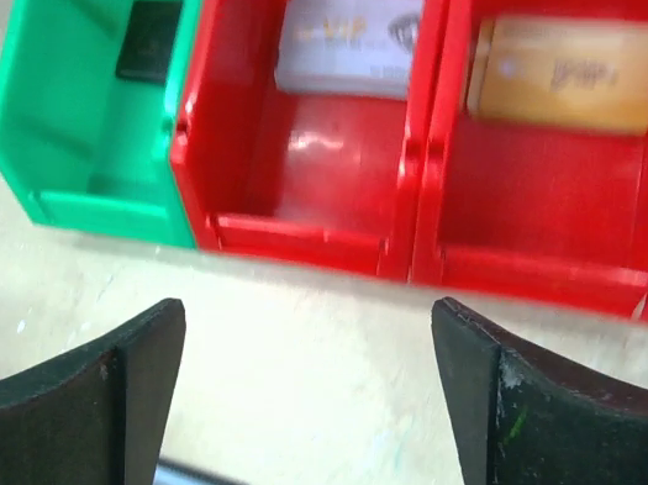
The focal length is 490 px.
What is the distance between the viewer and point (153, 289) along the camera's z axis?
315 mm

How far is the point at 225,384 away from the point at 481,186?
0.192 m

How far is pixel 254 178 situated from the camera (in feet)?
1.004

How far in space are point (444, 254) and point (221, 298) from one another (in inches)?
5.70

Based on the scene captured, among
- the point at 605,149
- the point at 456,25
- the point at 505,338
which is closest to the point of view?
the point at 505,338

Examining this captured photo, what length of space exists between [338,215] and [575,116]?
0.139m

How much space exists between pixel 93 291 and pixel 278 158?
156 millimetres

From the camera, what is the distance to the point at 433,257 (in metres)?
0.230

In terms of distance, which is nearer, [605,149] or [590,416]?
[590,416]

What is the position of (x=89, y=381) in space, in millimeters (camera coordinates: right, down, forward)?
(-42, 25, 85)

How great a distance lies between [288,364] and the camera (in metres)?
0.288

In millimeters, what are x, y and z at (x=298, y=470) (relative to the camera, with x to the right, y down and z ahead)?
(-15, 133, 278)

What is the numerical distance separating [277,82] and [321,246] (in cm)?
11.7

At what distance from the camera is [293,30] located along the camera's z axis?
0.979ft

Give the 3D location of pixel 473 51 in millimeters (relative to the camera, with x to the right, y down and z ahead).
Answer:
(84, -108, 278)

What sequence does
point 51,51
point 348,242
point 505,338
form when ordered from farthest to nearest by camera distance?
point 51,51, point 348,242, point 505,338

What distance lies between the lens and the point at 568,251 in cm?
26.1

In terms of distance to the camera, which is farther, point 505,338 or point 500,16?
point 500,16

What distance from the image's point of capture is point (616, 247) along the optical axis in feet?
0.840

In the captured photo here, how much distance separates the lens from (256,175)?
0.306m

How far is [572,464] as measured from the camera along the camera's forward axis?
71 mm

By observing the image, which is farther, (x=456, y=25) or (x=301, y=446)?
(x=301, y=446)

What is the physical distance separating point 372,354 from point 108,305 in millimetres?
180
